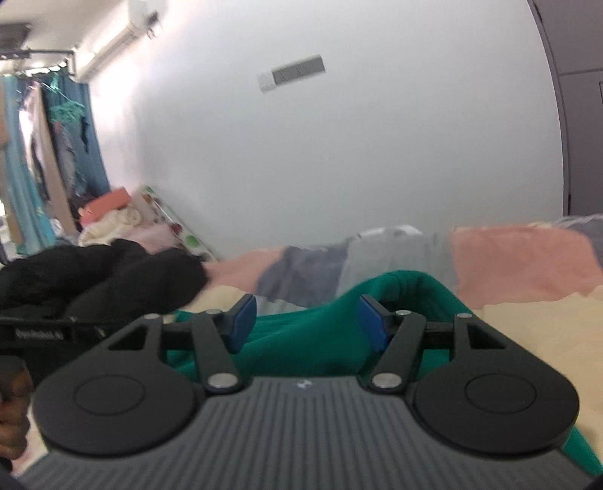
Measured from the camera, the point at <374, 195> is 152 cm away.
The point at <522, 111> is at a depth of 112 cm.
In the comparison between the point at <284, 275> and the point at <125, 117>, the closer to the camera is the point at <284, 275>.
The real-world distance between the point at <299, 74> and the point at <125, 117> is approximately 130 cm.
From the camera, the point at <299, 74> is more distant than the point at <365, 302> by 125 cm.
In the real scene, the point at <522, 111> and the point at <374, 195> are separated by 107 cm, point to point.
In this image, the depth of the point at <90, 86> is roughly 152 cm.
